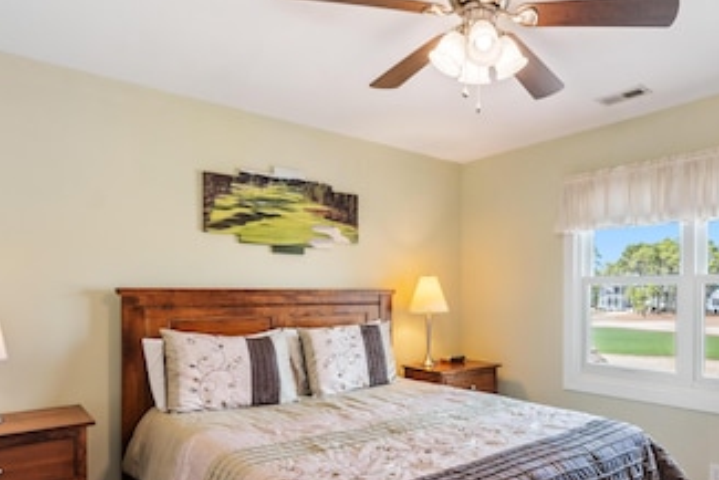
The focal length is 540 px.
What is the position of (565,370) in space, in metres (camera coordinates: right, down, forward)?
(1.46, 0.92, 3.49)

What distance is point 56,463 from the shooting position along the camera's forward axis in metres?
2.52

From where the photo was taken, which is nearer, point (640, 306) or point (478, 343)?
point (640, 306)

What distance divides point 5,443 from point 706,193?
3.50 m

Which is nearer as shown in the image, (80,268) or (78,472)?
(78,472)

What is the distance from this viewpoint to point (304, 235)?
12.5 feet

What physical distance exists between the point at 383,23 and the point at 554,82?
2.49ft

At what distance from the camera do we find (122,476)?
3.13 metres

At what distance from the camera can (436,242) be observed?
14.5 ft

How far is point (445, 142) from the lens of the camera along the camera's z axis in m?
4.07

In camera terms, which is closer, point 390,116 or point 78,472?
point 78,472

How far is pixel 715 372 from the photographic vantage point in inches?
105

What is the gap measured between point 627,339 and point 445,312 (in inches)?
59.0

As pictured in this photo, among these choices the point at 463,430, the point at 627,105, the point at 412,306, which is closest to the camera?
the point at 463,430

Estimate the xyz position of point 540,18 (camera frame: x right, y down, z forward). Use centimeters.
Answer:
(60, -70, 173)

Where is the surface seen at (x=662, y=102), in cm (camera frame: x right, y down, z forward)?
(180, -82, 297)

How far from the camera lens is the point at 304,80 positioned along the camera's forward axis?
314 centimetres

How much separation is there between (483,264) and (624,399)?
63.4 inches

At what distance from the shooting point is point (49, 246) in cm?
314

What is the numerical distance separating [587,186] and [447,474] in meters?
2.42

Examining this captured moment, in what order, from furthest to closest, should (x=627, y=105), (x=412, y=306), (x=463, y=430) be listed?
(x=412, y=306)
(x=627, y=105)
(x=463, y=430)

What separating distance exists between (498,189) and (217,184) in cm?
202

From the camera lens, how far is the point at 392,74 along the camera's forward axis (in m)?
2.26
